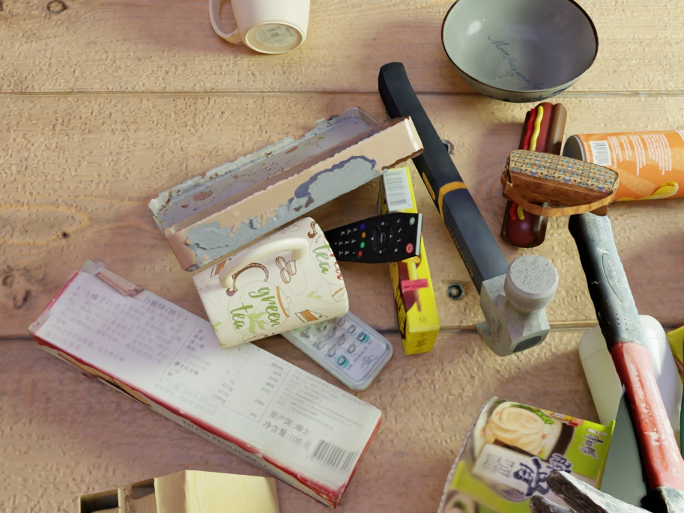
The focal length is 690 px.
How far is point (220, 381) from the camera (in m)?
0.52
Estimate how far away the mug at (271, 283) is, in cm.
50.3
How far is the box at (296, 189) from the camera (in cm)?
58.4
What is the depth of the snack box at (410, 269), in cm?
57.8
